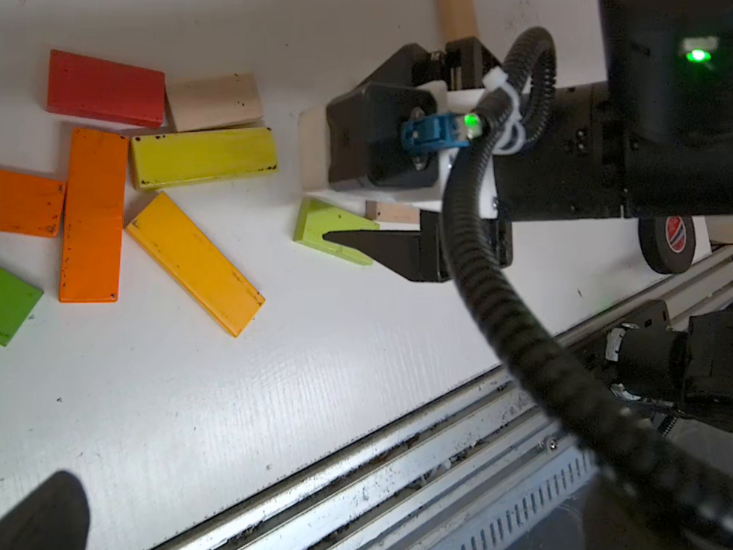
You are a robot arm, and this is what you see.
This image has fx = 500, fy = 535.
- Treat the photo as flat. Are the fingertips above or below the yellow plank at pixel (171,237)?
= below
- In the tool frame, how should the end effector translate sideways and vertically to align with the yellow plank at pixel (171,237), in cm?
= left 9.5, then down 5.4
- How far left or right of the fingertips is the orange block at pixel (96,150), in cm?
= left 13.1
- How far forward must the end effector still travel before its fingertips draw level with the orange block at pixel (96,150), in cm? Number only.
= 19.9
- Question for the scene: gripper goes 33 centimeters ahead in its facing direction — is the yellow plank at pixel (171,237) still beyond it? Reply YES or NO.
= NO
